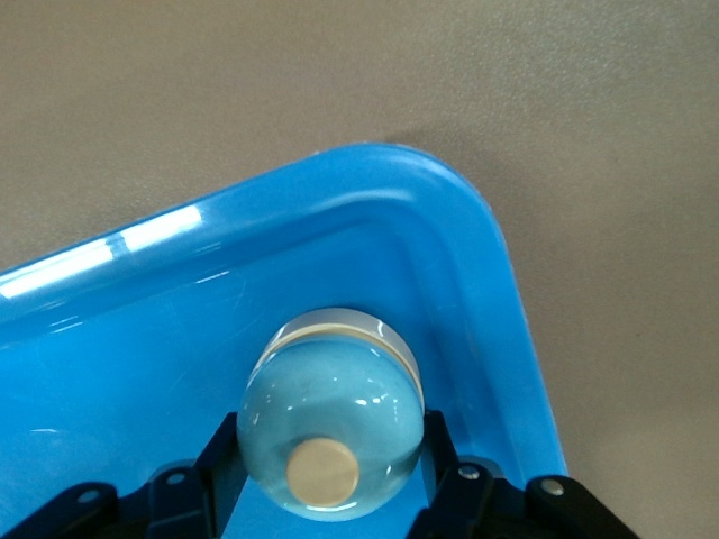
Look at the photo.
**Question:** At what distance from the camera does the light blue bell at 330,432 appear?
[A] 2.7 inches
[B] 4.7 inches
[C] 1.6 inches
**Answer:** [B] 4.7 inches

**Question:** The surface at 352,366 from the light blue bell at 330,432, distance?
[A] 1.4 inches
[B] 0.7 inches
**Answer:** [B] 0.7 inches

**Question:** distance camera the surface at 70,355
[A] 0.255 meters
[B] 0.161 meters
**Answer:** [B] 0.161 meters

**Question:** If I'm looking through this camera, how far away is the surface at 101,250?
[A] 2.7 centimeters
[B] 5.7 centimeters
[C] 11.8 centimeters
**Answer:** [C] 11.8 centimeters

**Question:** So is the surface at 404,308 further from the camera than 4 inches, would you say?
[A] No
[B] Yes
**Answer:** [B] Yes

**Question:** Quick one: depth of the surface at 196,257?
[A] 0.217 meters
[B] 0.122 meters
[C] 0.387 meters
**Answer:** [B] 0.122 meters

